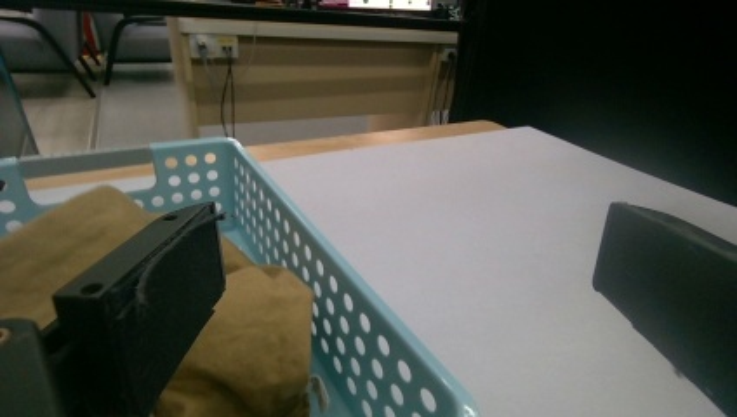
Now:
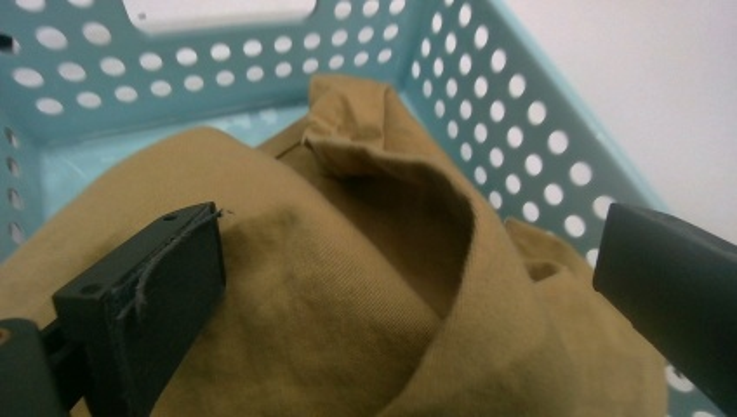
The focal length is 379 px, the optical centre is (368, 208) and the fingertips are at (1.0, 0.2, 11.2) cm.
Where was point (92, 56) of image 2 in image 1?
[2, 220]
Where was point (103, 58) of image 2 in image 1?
[9, 221]
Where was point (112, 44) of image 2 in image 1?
[15, 211]
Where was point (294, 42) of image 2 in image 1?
[145, 203]
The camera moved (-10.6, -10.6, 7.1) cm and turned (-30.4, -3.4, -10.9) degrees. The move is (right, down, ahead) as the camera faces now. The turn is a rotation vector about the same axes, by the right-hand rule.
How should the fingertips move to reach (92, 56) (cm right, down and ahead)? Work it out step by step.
Match in image 1: (2, 220)
Lens distortion: small
Corrected for the turn = (2, 220) rotated by (30.4, 3.4, 10.9) degrees = (5, -75)
Disparity in y = -75 - 56 = -131 px
Pixels from centre = -75 - 208 = -283 px
Depth = (focal length * move down - pixels from centre * move ahead) / disparity = (379 * (-10.6) - (-283) * 7.1) / (-131) = (-4017.4 - (-2009.3)) / (-131) = -2008.1 / (-131) = 15.3 cm
Right of the camera ≈ -11.3 cm
Down from the camera ≈ -6.2 cm
From the fingertips = (right, down, depth) - fingertips = (-11.3, -6.2, 15.3) - (1.0, 0.2, 11.2) = (-12.3, -6.4, 4.1) cm
Would closing now pinch that exact spot? no
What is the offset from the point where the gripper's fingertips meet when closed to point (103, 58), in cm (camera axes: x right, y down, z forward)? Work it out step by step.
Match in image 1: (9, 221)
Lens distortion: small
Corrected for the turn = (9, 221) rotated by (30.4, 3.4, 10.9) degrees = (13, -72)
Disparity in y = -72 - 58 = -130 px
Pixels from centre = -72 - 208 = -280 px
Depth = (focal length * move down - pixels from centre * move ahead) / disparity = (379 * (-10.6) - (-280) * 7.1) / (-130) = (-4017.4 - (-1988)) / (-130) = -2029.4 / (-130) = 15.6 cm
Right of the camera ≈ -11.0 cm
Down from the camera ≈ -6.3 cm
From the fingertips = (right, down, depth) - fingertips = (-11.0, -6.3, 15.6) - (1.0, 0.2, 11.2) = (-12.0, -6.5, 4.4) cm
Would closing now pinch that exact spot? no
